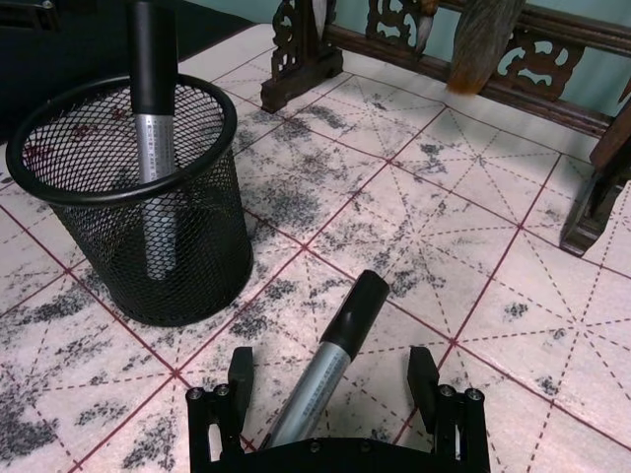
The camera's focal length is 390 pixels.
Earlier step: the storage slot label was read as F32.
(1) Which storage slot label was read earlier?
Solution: F32
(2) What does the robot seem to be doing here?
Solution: It seems to be picking up a marker, perhaps to put it in the mesh cup.
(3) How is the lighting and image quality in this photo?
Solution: The lighting is fairly dim and uneven, and the image is a little soft and grainy.
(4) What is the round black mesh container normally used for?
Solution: Holding pens and stationery
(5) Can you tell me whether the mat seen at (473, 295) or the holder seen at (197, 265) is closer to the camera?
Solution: The holder
